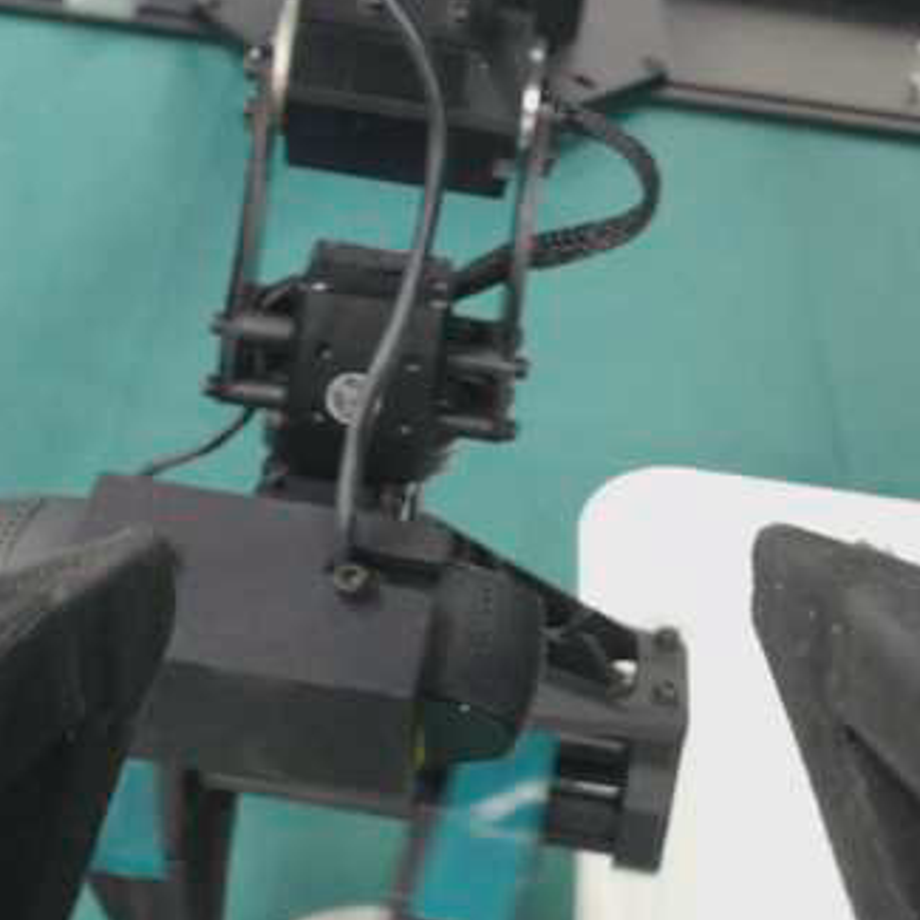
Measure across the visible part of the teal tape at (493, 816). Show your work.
Physical span ≈ 1.8 cm
Edge pixels: (438, 814), (539, 843)
Span in the image = sqrt((539 - 438)^2 + (843 - 814)^2) = 105 px
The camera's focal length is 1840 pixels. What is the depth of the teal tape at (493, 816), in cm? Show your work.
Distance from the camera = focal length * physical span / span in the image = 1840 * 1.8 / 105 = 31.5 cm
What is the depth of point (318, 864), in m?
0.453
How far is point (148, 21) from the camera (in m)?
0.742
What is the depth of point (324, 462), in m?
0.326
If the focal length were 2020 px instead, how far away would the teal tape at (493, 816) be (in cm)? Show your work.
Distance from the camera = focal length * physical span / span in the image = 2020 * 1.8 / 105 = 34.6 cm
